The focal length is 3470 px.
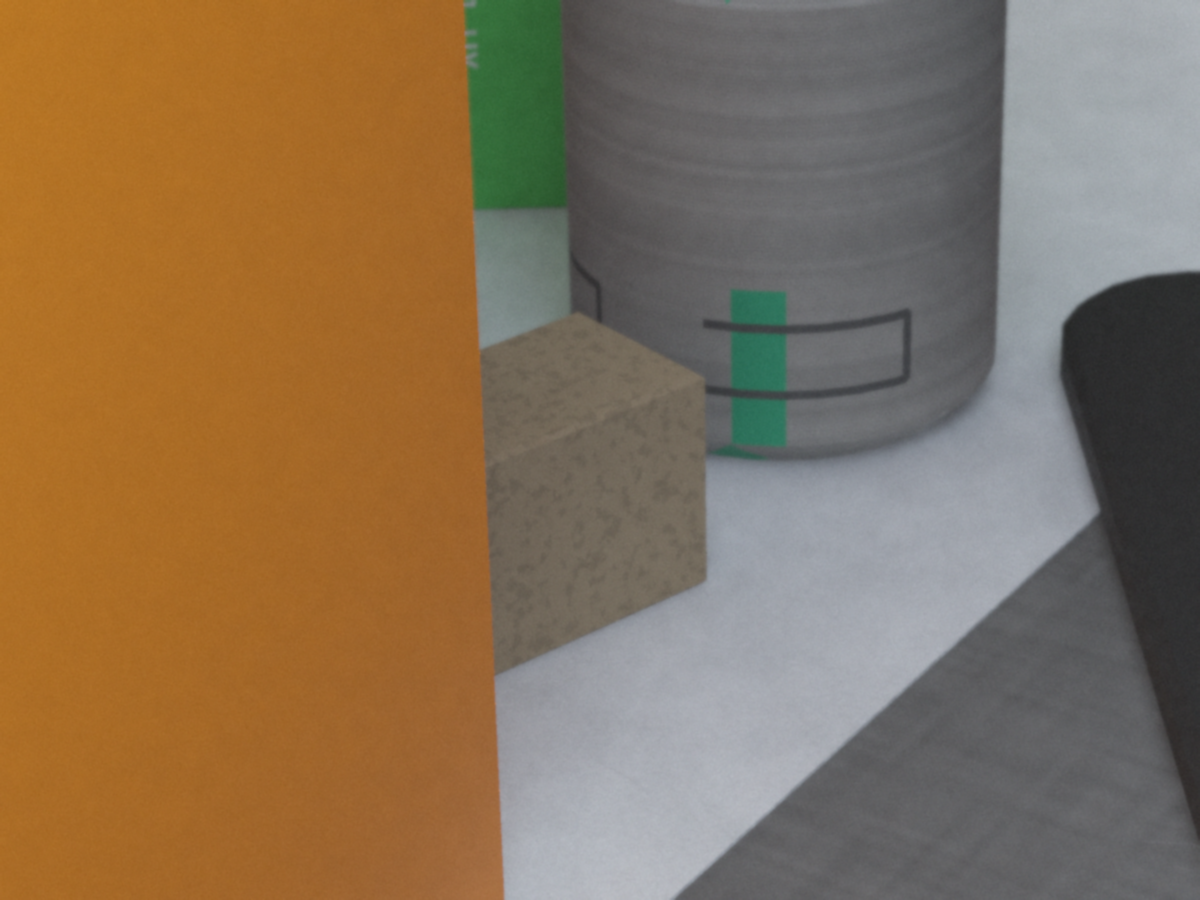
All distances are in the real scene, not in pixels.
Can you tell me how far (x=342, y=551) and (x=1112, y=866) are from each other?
0.437 ft

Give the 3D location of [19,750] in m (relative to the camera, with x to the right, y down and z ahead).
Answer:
(-0.057, 0.029, 0.340)

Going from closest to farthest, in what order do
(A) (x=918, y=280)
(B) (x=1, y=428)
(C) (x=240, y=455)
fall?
(B) (x=1, y=428) → (C) (x=240, y=455) → (A) (x=918, y=280)

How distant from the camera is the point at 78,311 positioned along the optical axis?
0.336 meters

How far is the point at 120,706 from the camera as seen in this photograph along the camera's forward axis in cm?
35.8

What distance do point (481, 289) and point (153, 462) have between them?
0.288 metres

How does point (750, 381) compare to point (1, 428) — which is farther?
point (750, 381)

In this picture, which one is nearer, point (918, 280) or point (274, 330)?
point (274, 330)

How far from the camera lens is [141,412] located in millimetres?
351

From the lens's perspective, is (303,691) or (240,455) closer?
(240,455)

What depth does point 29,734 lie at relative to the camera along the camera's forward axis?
1.120 ft

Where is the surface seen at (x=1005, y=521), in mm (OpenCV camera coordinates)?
(65, 12, 560)

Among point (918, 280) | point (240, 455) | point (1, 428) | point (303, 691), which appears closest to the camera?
point (1, 428)

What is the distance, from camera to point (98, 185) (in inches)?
13.22

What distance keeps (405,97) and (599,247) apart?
17.9 centimetres

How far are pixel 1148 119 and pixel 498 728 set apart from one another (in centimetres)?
25.4

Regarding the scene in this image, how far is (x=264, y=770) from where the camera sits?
0.392 metres

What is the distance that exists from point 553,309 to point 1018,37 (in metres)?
0.161

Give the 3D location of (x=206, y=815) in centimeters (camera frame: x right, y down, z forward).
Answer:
(-4.3, 4.0, 38.0)

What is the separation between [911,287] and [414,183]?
0.177m

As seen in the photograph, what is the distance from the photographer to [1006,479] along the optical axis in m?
0.573

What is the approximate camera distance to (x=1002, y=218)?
66.3 cm

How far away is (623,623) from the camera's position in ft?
1.756
